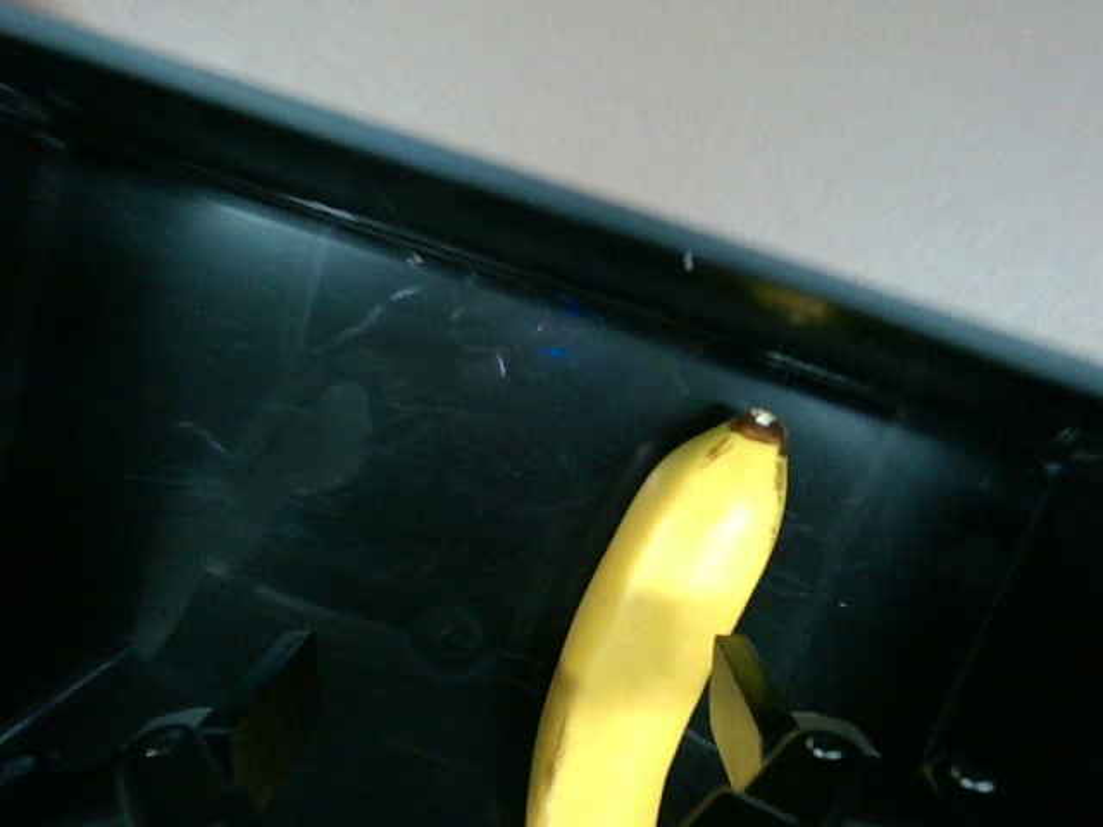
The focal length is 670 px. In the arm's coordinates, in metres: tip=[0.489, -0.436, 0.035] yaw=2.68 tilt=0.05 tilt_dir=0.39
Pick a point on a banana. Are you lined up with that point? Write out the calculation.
Banana: pixel (679, 569)
Where the gripper would land: (526, 614)
Gap right in the image: about 0.039 m
Gap up in the image: about 0.029 m
Image right, in the arm's axes = (cos(yaw), sin(yaw)) = (cos(2.68), sin(2.68)) = (-0.895, 0.445)
Image up, in the arm's axes = (-sin(yaw), cos(yaw)) = (-0.445, -0.895)
Move = gap right * image right + gap up * image up = 0.039 * (-0.895, 0.445) + 0.029 * (-0.445, -0.895) = (-0.048, -0.009) m
Target = tip + move = (0.489, -0.436) + (-0.048, -0.009) = (0.441, -0.445) m
Distance to move = sqrt((-0.048)^2 + (-0.009)^2) = 0.049 m
Lined up (within 0.02 m)? 0.049 >= 0.02, so no
